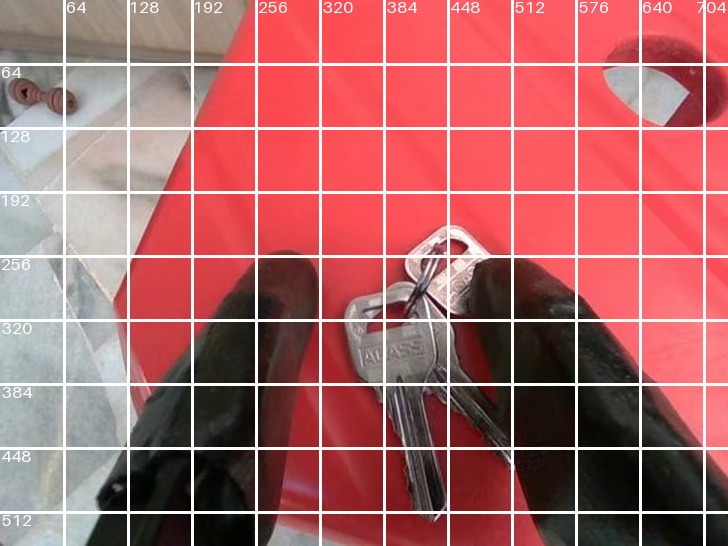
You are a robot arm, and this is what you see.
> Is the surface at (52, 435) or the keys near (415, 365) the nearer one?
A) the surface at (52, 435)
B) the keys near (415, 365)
B
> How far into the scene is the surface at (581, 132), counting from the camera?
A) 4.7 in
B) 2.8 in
A
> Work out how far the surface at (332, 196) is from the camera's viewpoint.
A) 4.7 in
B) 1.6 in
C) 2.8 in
A
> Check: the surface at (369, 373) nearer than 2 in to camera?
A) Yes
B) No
B
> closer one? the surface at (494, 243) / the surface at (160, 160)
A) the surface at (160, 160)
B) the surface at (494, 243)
B
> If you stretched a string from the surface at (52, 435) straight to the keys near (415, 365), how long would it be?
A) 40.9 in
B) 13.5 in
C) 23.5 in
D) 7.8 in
C
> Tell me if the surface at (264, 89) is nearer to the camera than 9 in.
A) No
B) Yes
B
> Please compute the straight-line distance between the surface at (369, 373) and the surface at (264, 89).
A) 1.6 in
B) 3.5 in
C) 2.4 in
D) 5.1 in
B
